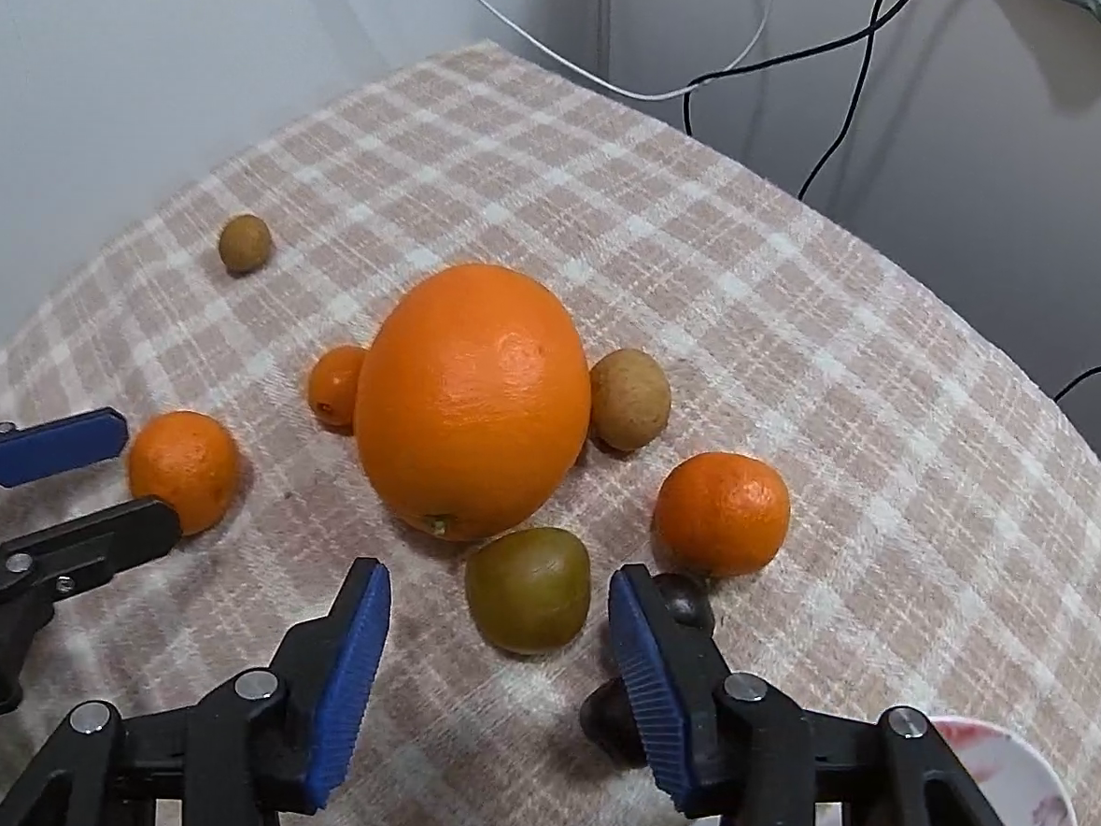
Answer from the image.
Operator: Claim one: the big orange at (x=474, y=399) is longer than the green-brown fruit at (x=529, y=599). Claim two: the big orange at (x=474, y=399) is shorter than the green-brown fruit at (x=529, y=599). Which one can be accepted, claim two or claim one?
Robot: Claim one.
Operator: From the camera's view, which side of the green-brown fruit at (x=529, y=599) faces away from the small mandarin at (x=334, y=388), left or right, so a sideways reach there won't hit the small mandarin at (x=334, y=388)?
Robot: Right.
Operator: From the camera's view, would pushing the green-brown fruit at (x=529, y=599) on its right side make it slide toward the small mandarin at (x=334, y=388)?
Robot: Yes.
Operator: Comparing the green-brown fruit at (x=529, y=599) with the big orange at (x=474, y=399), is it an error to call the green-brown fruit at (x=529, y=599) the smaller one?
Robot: No.
